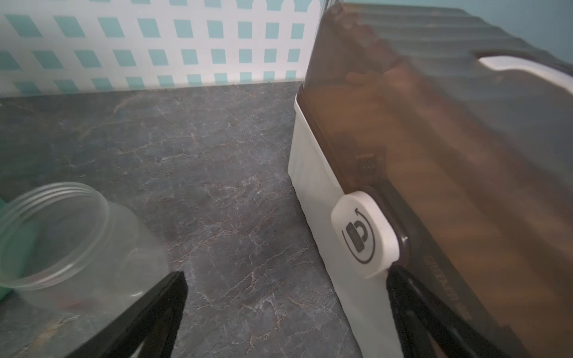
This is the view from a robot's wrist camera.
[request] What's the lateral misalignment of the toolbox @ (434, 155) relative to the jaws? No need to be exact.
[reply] I'd say 0.08 metres right.
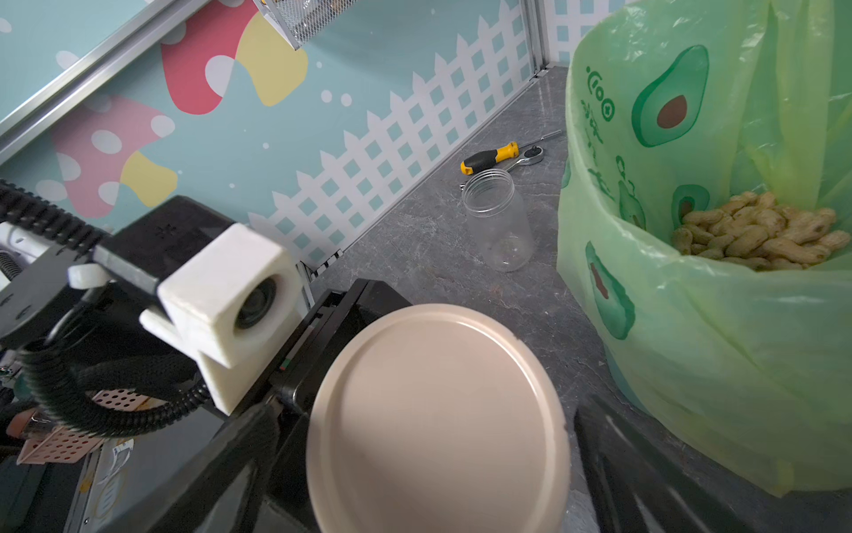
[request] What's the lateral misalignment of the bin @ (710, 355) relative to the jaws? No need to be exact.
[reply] I'd say 0.12 metres right.
